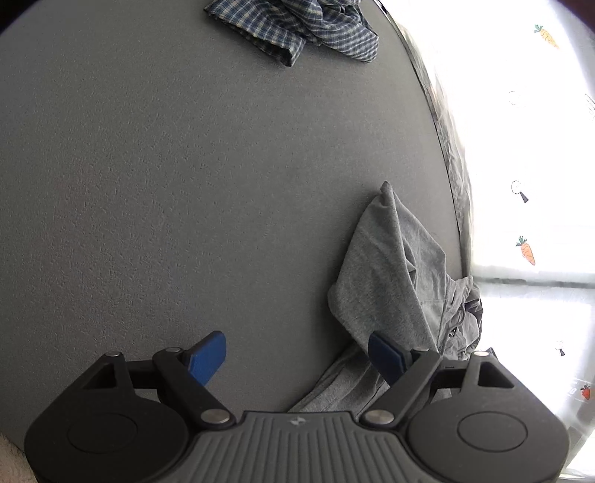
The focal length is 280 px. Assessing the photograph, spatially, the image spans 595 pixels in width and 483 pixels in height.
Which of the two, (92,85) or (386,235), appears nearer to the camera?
(92,85)

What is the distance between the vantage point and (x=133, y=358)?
13.6cm

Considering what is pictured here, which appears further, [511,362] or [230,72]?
[511,362]

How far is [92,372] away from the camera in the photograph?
0.072m

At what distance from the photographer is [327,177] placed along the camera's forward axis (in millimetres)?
244

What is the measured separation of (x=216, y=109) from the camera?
16.6 centimetres

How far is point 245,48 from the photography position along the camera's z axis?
6.93 inches

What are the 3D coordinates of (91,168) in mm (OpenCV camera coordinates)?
(-115, -56, 115)

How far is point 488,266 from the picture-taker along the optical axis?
0.549 m

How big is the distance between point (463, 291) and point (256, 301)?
0.460 meters

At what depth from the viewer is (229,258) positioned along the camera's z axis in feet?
0.593

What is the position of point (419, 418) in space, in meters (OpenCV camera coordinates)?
(0.030, 0.037, 0.056)

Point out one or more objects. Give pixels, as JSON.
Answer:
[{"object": "checked shirt", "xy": [297, 26]}]

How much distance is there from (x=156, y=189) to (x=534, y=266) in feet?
2.256

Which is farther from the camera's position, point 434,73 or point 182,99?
point 434,73

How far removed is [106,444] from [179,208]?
0.140m

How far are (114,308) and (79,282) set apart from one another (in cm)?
2.5

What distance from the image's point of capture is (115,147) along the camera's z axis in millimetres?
124
